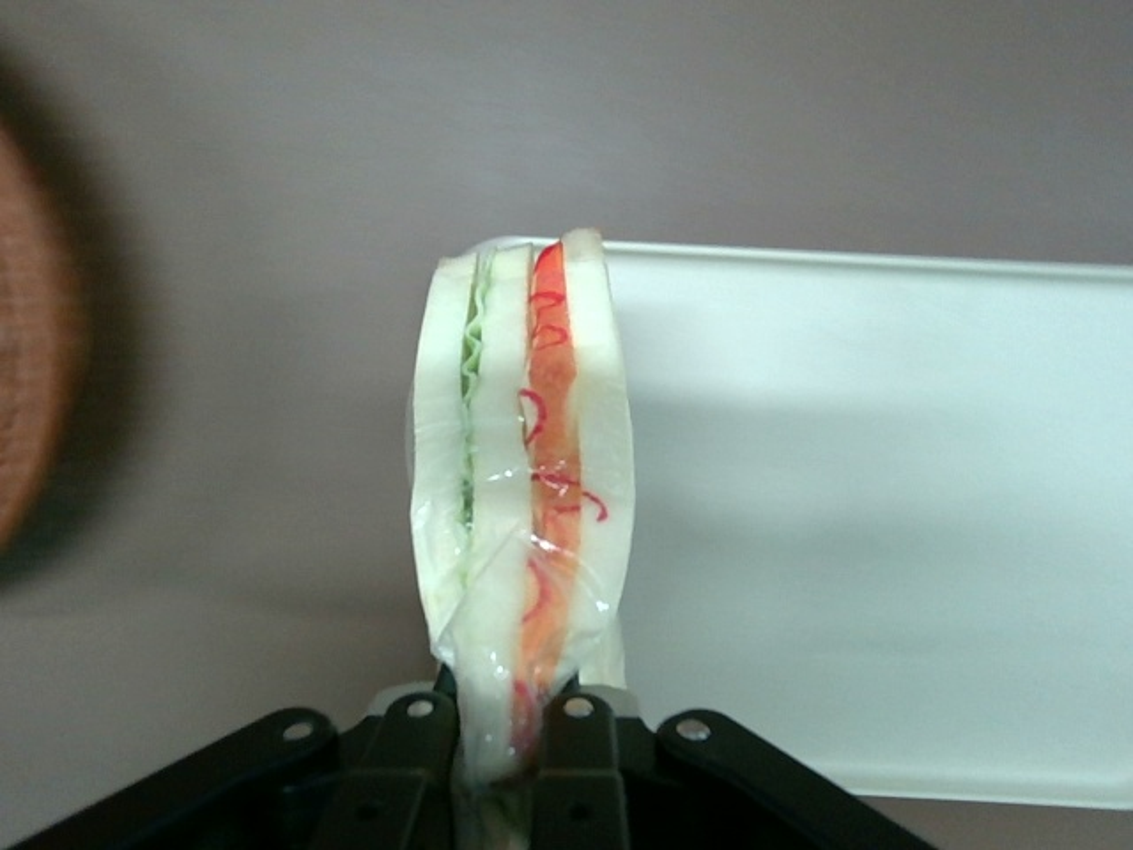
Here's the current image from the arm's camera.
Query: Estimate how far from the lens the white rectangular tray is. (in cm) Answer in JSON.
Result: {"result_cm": 32.6}
